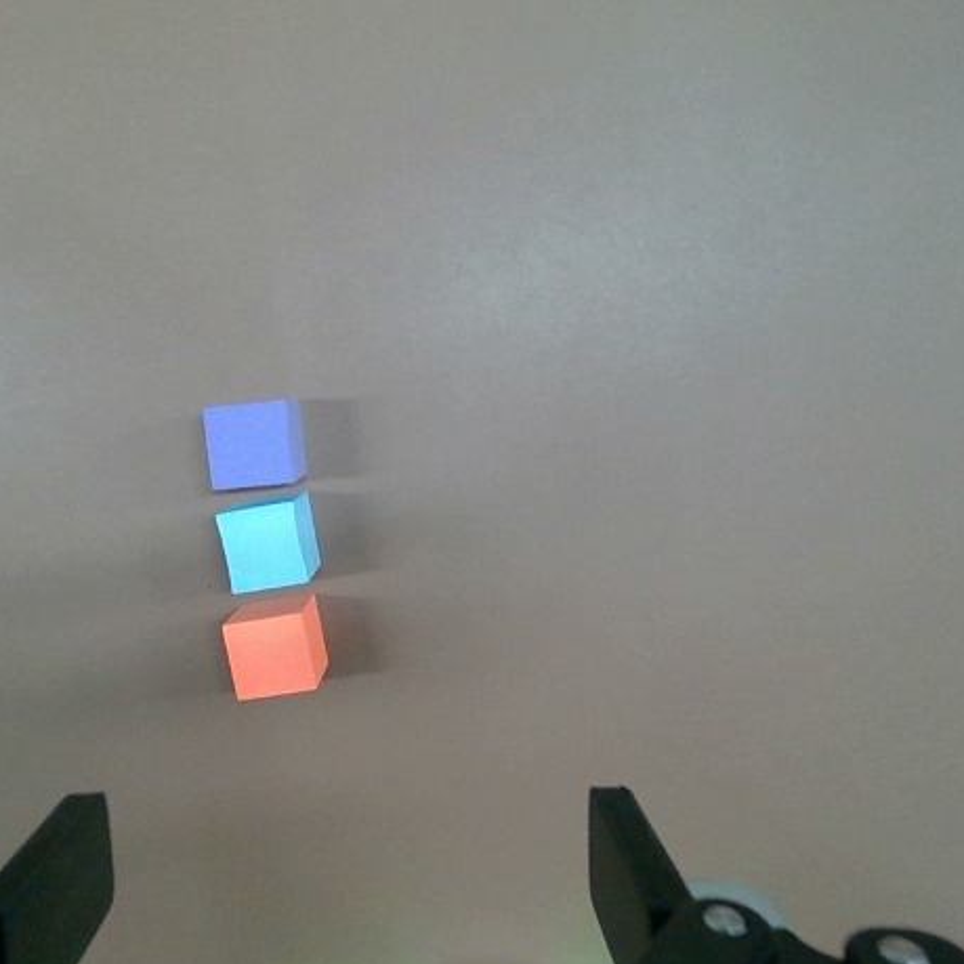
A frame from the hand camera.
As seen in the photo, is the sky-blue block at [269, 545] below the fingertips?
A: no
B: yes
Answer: A: no
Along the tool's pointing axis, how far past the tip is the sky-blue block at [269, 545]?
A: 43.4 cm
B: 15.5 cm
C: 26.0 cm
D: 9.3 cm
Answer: A: 43.4 cm
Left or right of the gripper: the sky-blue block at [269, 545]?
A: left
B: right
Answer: A: left
